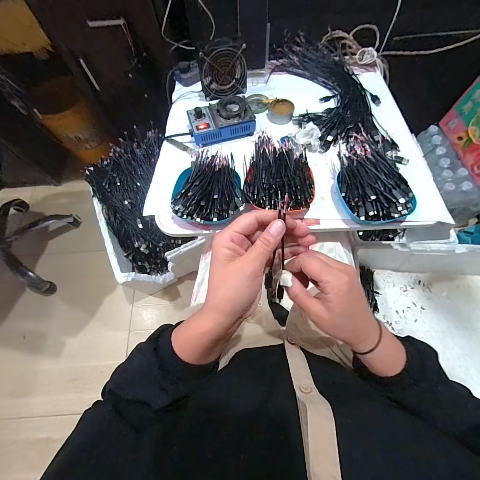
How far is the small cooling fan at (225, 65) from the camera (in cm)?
60.0
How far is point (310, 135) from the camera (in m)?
0.525
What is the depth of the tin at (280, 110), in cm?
59.9
